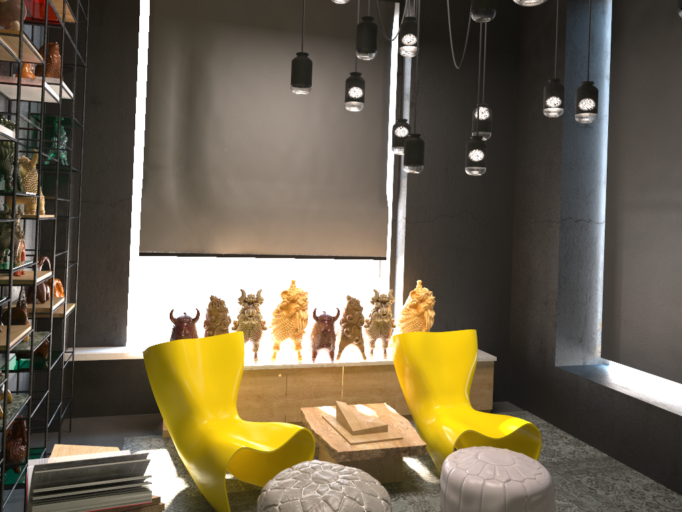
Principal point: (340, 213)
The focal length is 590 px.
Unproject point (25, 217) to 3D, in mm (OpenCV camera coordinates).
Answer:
(-1597, 19, 2982)

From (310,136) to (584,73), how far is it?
2.41 metres

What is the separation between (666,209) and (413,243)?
201cm

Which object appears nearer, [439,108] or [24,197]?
[24,197]

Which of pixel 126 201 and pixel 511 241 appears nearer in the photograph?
pixel 126 201

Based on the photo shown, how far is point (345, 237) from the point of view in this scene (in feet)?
17.5

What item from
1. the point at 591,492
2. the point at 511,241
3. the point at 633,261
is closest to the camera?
the point at 591,492

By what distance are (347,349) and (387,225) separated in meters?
1.18

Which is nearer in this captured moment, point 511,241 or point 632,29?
point 632,29

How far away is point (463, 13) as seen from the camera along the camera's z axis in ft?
17.9

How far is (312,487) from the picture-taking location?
2855 millimetres

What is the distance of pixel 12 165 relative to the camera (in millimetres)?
2668

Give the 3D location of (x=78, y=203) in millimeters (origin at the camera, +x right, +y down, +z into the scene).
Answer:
(-1964, -72, 4414)

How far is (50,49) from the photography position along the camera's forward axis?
3.60 meters

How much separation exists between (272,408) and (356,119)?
8.52 feet

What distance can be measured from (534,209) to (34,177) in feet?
13.1

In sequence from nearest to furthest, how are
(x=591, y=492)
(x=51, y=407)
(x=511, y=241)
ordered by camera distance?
(x=591, y=492) → (x=51, y=407) → (x=511, y=241)

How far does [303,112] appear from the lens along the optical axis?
5241mm

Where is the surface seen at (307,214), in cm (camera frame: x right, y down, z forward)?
(-30, 1, 524)

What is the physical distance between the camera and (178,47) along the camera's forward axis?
4.93 metres

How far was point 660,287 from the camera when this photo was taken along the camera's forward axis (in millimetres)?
4447

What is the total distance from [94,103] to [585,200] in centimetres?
415

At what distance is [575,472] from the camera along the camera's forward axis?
3993mm
